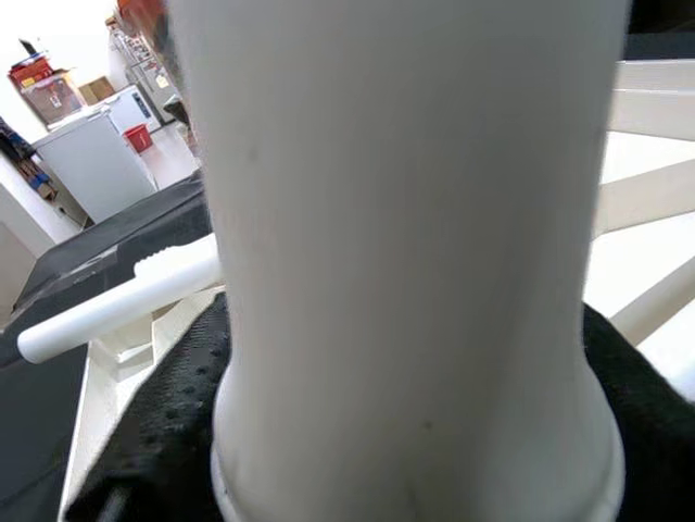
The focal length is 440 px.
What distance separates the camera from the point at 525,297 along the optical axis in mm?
52

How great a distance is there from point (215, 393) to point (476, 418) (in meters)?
0.036

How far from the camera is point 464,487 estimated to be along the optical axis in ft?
0.199

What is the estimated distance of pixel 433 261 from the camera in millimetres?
48

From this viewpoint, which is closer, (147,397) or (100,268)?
(147,397)

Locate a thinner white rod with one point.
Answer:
(118, 306)

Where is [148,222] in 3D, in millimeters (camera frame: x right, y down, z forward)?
(-249, -49, 537)

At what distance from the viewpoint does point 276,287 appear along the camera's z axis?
0.054 metres

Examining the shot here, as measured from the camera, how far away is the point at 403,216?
0.046m

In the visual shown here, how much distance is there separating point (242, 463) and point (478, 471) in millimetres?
32

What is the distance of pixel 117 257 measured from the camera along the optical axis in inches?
18.94

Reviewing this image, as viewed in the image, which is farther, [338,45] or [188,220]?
[188,220]

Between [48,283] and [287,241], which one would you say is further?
[48,283]

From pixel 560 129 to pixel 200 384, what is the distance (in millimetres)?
56

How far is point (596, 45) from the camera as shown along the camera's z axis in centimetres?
4.3

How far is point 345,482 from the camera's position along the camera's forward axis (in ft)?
0.199

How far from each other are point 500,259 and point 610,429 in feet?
0.118

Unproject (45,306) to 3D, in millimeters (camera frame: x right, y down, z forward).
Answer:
(-314, 44, 449)

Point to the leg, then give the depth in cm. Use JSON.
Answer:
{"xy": [412, 272], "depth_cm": 4.9}
